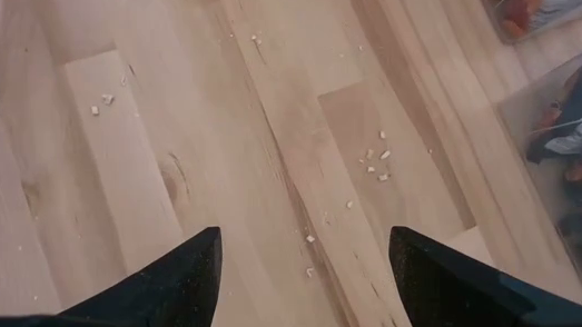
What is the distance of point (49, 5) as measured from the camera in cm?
27.4

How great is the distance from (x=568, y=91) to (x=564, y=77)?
0.01 m

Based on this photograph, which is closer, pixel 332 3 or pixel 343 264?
pixel 343 264

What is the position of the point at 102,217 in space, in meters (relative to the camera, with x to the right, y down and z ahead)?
(-0.134, 0.039, 0.250)

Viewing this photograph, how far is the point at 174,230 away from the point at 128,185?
4.7 centimetres

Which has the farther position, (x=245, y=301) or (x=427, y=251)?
(x=245, y=301)

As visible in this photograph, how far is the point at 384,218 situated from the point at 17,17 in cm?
32.5

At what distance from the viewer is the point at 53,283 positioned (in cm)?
23.5

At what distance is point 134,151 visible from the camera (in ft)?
0.87

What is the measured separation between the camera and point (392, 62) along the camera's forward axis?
0.33 m

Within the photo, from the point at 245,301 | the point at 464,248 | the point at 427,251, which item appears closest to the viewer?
the point at 427,251

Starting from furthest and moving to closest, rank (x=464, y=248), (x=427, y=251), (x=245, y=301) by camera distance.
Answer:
(x=464, y=248) → (x=245, y=301) → (x=427, y=251)

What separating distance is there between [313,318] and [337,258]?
0.159 feet

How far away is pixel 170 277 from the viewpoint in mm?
70

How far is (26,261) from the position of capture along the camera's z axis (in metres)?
0.23

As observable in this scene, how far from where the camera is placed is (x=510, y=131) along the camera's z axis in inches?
13.38

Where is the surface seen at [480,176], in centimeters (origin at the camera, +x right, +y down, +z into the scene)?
(16.7, 1.2, 32.3)

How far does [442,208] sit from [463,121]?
0.274 feet

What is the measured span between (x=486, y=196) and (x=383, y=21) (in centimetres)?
18.1

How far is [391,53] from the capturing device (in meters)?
0.33

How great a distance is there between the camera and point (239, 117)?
28.7 centimetres

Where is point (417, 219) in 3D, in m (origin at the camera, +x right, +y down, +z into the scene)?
(0.105, 0.047, 0.301)

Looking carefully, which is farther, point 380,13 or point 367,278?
point 380,13
